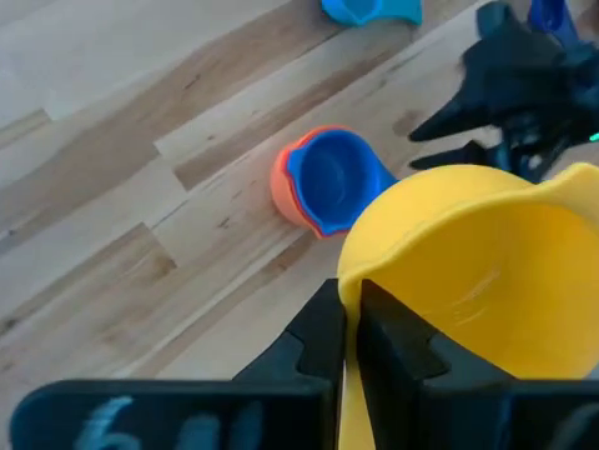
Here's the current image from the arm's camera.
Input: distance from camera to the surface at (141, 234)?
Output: Depth: 31.0 centimeters.
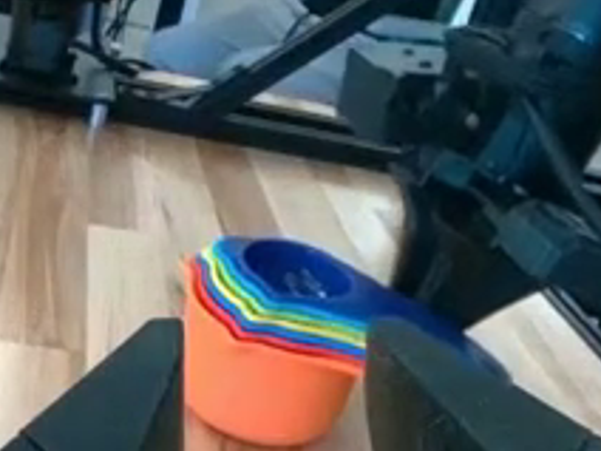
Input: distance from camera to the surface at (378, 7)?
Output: Depth: 74.5 centimeters.
